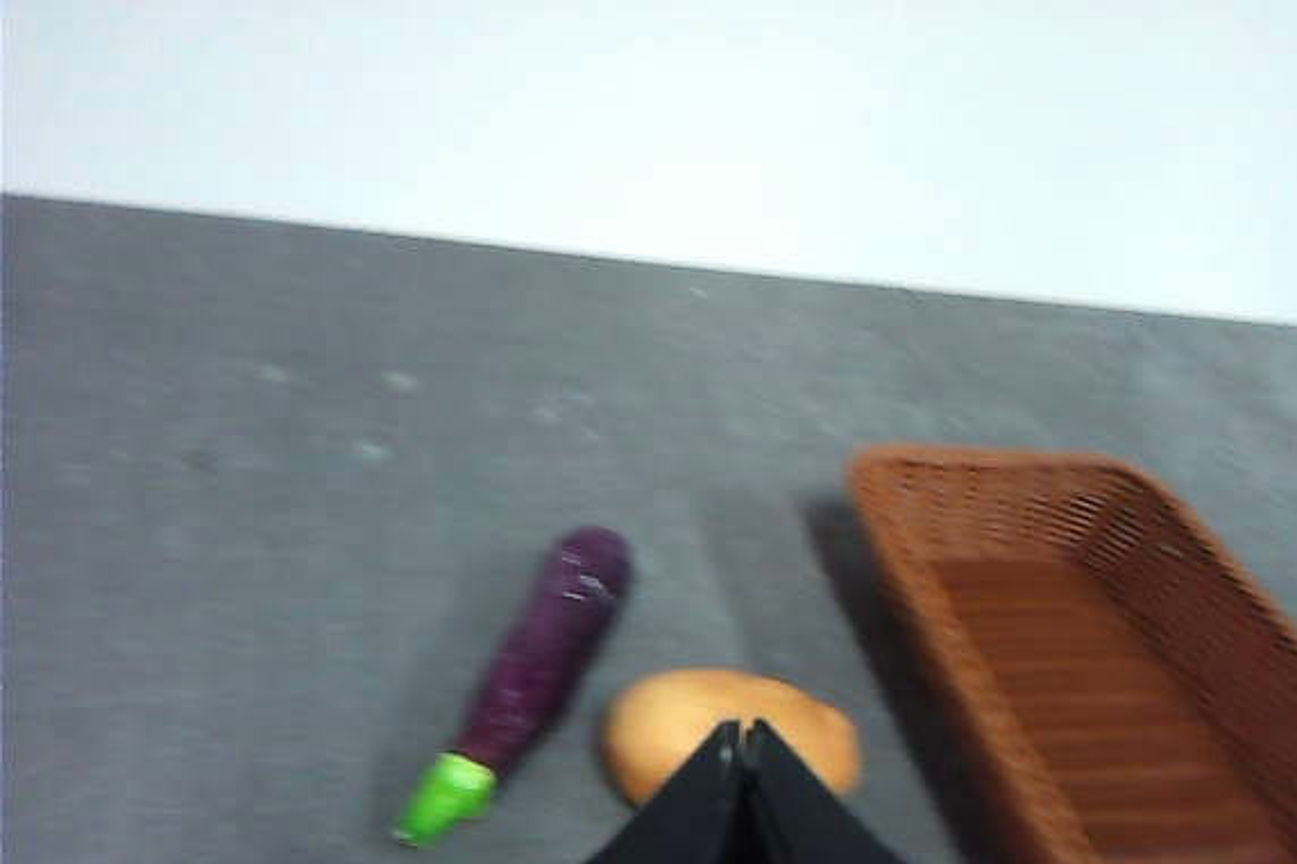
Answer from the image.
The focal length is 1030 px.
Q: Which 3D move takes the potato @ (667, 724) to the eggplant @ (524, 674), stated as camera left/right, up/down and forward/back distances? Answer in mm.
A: 55 left, then 15 up, then 24 forward
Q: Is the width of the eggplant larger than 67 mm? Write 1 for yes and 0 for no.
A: 0
